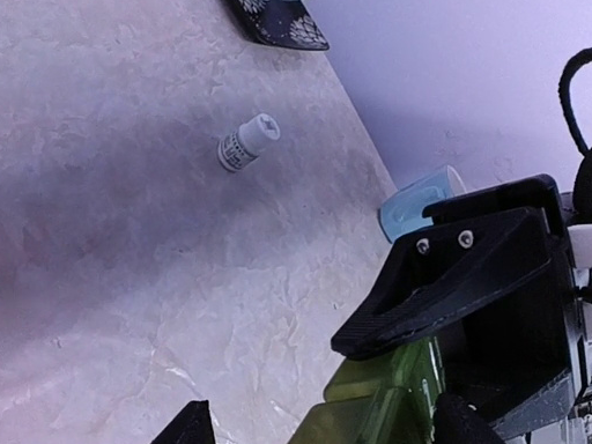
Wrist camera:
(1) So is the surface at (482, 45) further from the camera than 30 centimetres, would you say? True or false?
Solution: True
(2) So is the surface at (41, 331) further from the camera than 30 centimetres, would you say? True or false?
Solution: False
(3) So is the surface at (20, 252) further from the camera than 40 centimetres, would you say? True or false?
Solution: False
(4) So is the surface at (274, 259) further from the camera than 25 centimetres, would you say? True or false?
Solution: True
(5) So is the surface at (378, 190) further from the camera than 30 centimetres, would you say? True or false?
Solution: True
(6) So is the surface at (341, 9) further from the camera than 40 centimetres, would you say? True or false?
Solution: True
